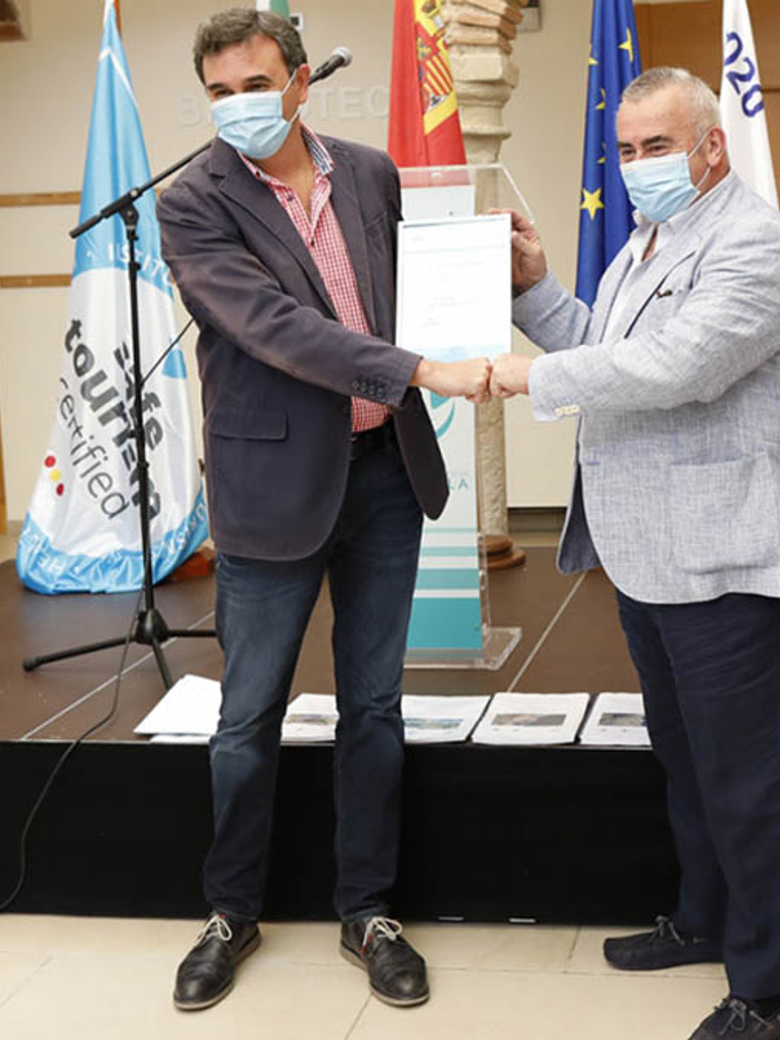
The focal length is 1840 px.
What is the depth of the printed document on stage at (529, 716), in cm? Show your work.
Edge pixels: (481, 719), (583, 719)
True size ≈ 21.5 cm
Apparent size = 583 - 481 = 102 px
Depth = focal length × true size / apparent size = 1840 × 21.5 / 102 = 387.8 cm
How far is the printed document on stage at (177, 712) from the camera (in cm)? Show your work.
Edge pixels: (133, 729), (217, 729)
True size ≈ 18.0 cm
Apparent size = 217 - 133 = 84 px
Depth = focal length × true size / apparent size = 1840 × 18.0 / 84 = 394.3 cm
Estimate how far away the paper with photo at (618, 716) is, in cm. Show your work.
Edge pixels: (579, 736), (648, 736)
True size ≈ 14.4 cm
Apparent size = 648 - 579 = 69 px
Depth = focal length × true size / apparent size = 1840 × 14.4 / 69 = 384.0 cm
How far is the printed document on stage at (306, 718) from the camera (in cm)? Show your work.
Edge pixels: (284, 717), (338, 717)
True size ≈ 11.5 cm
Apparent size = 338 - 284 = 54 px
Depth = focal length × true size / apparent size = 1840 × 11.5 / 54 = 391.9 cm
